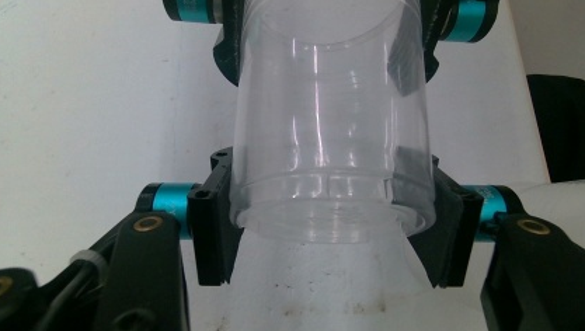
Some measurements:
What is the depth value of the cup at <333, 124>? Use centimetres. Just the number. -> 7.8
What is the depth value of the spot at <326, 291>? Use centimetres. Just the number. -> 22.4
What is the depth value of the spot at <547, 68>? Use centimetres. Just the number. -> 94.5
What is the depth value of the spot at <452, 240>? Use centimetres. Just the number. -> 7.9
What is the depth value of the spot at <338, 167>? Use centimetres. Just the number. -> 7.6
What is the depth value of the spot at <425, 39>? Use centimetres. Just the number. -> 9.4
